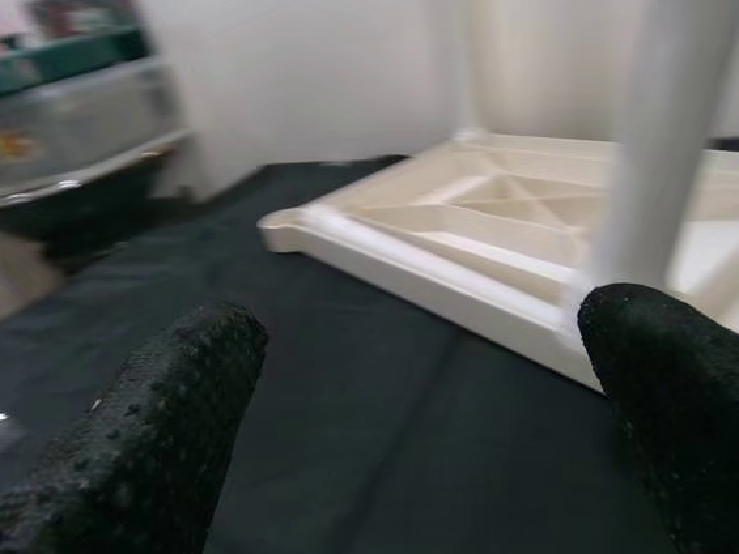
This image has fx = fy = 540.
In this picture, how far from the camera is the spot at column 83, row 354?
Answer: 0.517 m
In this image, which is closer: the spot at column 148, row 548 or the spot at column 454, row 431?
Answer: The spot at column 148, row 548
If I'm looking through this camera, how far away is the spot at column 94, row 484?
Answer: 0.057 m
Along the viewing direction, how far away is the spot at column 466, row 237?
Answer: 0.539 m
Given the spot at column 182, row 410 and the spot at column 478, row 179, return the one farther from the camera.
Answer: The spot at column 478, row 179
